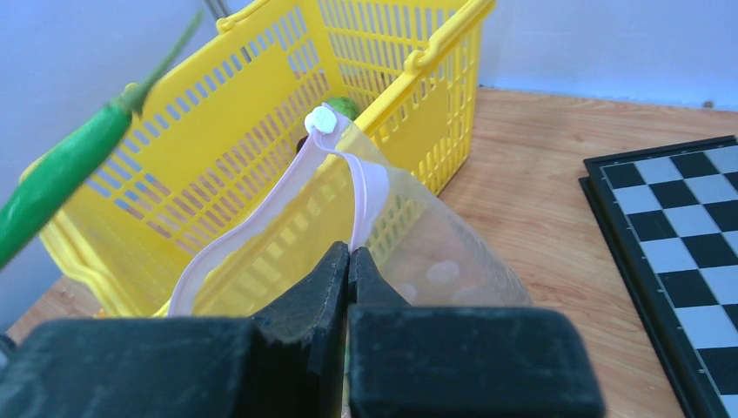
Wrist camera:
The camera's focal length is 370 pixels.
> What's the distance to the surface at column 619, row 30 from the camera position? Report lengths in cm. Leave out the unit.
49.7
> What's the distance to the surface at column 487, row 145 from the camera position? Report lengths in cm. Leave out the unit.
56.2
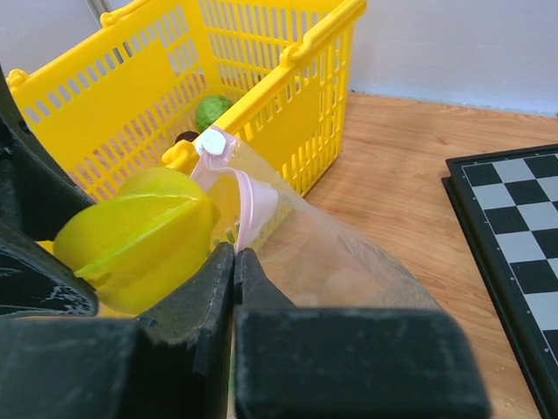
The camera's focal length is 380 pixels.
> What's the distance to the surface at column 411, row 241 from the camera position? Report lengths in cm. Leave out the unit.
47.8
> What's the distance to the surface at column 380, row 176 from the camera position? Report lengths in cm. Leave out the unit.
55.2
